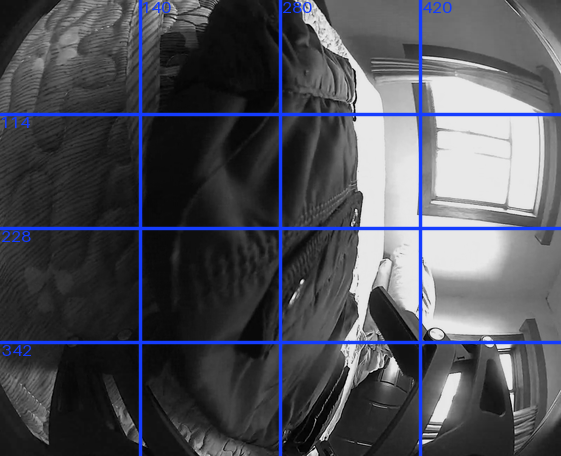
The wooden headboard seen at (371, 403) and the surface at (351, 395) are 19.1 cm apart.
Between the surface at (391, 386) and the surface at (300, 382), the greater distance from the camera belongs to the surface at (391, 386).
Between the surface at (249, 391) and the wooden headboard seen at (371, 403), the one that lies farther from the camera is the wooden headboard seen at (371, 403).
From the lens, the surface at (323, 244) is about 9.0 cm away.
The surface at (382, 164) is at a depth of 125.3 cm.
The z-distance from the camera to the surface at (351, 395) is 122.9 cm.
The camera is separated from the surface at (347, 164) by 9.7 cm.
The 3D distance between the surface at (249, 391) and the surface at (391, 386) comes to 191.2 cm.
